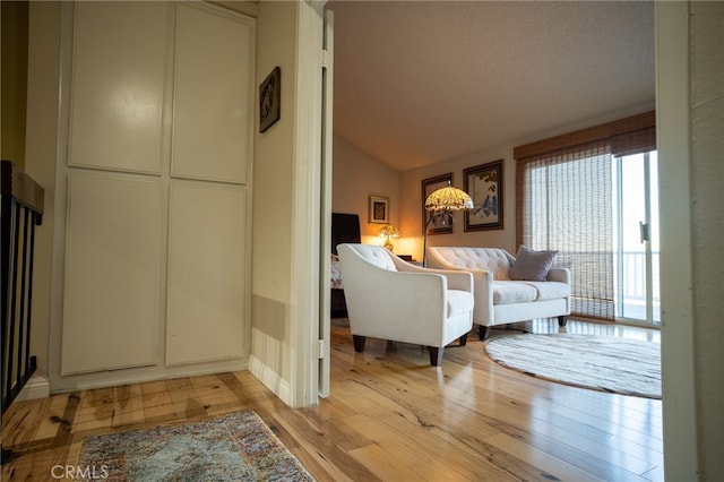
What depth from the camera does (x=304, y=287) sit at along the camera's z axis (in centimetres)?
175

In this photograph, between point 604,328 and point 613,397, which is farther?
point 604,328

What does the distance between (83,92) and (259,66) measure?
956 mm

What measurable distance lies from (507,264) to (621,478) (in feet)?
10.8

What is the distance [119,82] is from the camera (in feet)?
6.72

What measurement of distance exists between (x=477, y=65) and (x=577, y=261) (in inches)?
99.5

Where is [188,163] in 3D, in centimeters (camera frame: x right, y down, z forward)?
(-102, -46, 221)

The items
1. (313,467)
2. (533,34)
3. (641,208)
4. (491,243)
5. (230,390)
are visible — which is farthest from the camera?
(491,243)

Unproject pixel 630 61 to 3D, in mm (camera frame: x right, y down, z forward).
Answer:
(2441, -1629, 3414)

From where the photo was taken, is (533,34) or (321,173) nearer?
(321,173)

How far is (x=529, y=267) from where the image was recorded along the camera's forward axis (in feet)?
12.9

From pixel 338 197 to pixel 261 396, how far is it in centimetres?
485

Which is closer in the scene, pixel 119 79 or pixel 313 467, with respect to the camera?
pixel 313 467

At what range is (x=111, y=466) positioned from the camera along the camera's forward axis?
1.18m

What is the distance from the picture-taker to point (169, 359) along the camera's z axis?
2.11 metres

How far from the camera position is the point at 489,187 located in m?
5.43

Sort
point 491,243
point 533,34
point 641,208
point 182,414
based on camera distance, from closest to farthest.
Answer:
point 182,414 < point 533,34 < point 641,208 < point 491,243

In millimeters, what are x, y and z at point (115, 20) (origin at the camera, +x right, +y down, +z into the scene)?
(-1338, -1196, 2043)

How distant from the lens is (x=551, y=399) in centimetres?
182

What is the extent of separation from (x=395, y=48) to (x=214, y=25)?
2254 millimetres

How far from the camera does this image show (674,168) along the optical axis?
1.76ft

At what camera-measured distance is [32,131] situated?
6.01ft

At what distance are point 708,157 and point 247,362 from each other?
232cm
